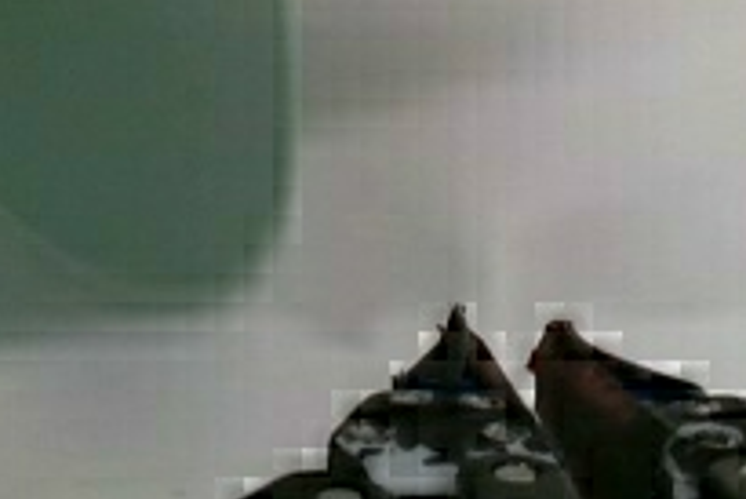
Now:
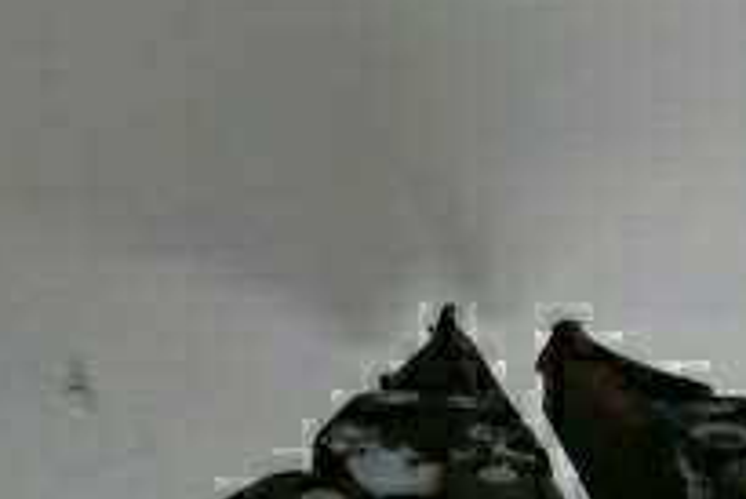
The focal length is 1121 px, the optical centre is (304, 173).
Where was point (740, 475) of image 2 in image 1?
on the gripper
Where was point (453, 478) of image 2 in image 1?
on the gripper
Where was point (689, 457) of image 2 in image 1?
on the gripper
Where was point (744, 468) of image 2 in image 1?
on the gripper
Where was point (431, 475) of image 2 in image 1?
on the gripper
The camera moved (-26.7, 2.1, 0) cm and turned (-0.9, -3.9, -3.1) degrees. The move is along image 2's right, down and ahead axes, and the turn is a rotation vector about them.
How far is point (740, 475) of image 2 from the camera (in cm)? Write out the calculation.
Same point in image 1: it moves with the camera, so can't triangulate
Estimated depth ≈ 11.8 cm
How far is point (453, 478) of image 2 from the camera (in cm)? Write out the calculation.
Same point in image 1: it moves with the camera, so can't triangulate
Estimated depth ≈ 11.3 cm
